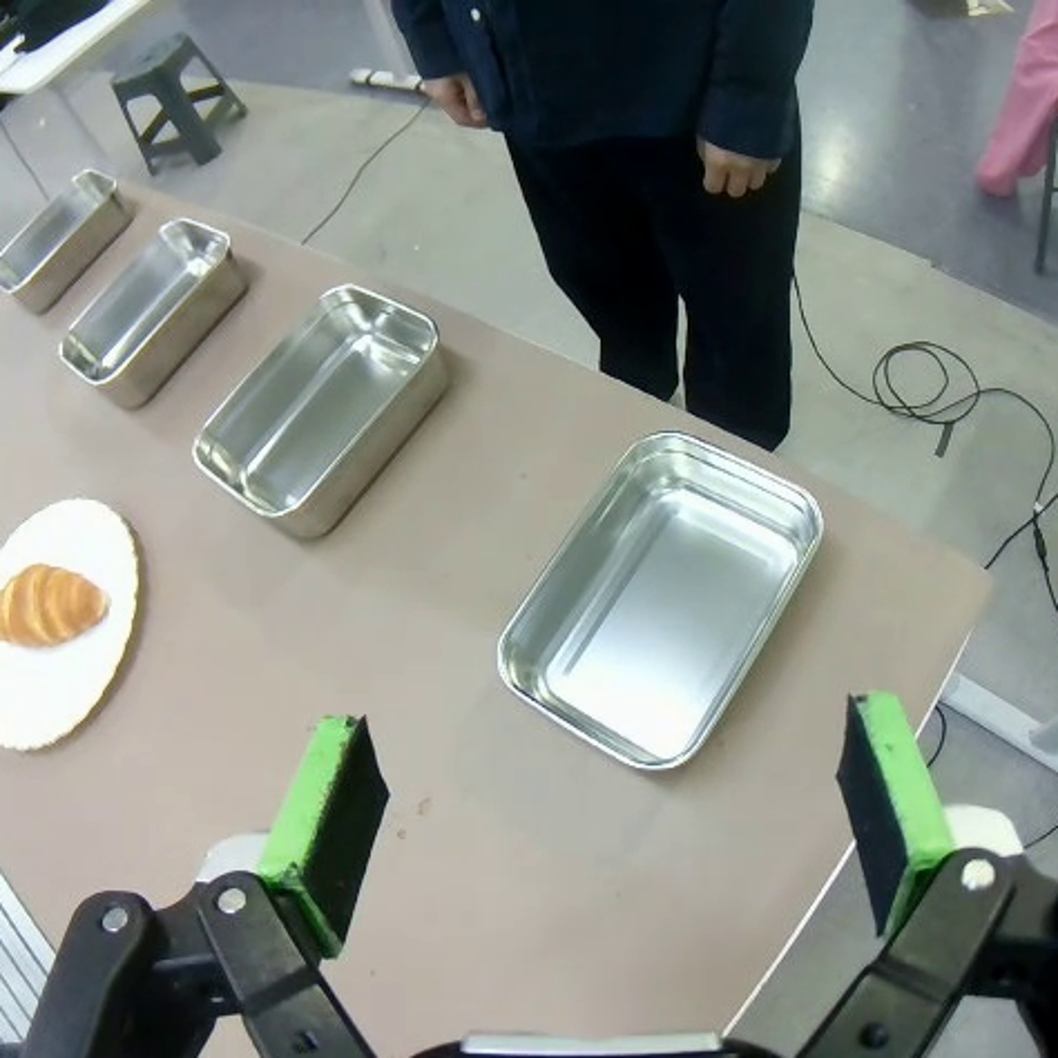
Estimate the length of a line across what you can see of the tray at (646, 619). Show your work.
True size: about 18.8 cm
Edge pixels: (576, 734), (742, 461)
Apparent size = sqrt((742 - 576)^2 + (734 - 461)^2) = 320 px
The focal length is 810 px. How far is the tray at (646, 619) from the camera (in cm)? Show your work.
Distance from the camera = focal length * true size / apparent size = 810 * 18.8 / 320 = 47.6 cm
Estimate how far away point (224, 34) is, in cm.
293.8
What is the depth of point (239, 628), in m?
0.539
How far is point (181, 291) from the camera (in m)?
0.694
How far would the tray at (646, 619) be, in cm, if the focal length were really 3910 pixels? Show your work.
Distance from the camera = focal length * true size / apparent size = 3910 * 18.8 / 320 = 229.7 cm
